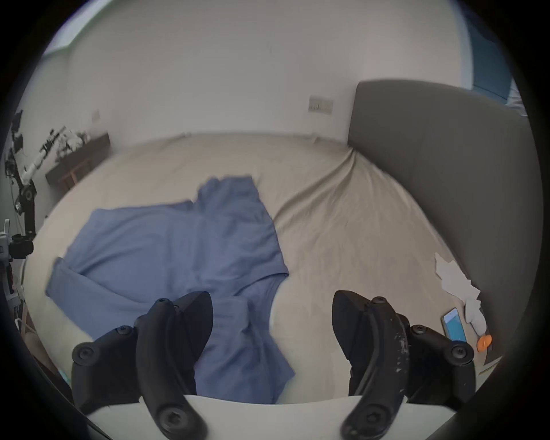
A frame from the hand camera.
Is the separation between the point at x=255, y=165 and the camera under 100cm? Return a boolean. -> True
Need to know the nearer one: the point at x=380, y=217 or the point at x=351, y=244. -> point at x=351, y=244
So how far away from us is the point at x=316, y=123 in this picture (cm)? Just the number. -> 103.8
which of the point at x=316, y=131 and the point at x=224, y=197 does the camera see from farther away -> point at x=316, y=131
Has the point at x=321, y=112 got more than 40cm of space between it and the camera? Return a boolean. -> True
